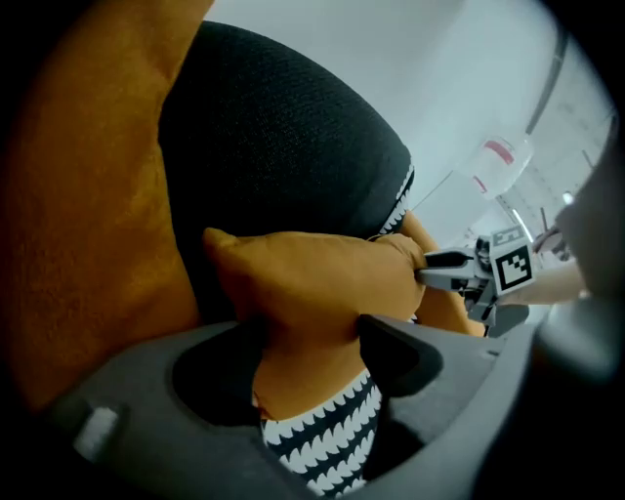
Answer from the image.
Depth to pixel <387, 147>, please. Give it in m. 0.202 meters.
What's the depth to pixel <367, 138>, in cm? 17.0 centimeters.
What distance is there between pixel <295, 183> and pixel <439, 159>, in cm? 63.1 centimeters.
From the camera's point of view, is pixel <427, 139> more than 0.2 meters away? Yes.
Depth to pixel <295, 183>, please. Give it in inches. 5.9 inches.
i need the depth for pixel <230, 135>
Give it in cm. 8.9 centimeters.
